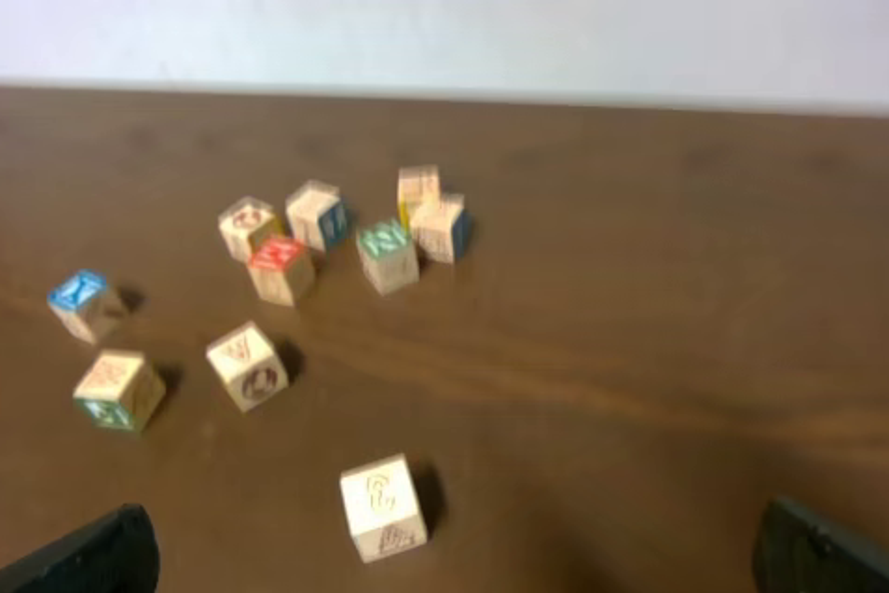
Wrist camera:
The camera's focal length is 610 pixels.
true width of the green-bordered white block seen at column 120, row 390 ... 1.6in.
